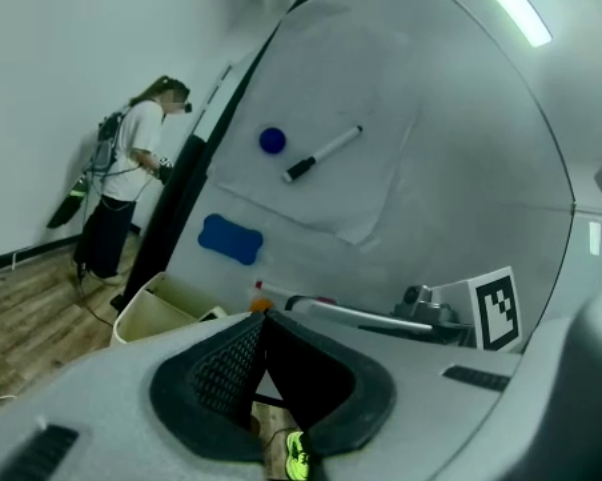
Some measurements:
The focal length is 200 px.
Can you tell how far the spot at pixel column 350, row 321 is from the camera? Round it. 14 centimetres
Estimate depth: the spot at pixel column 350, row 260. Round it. 26 centimetres
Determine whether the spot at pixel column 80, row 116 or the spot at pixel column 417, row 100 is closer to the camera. The spot at pixel column 417, row 100
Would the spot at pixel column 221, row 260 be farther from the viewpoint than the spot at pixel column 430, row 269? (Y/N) N
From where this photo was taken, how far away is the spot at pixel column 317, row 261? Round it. 25 centimetres
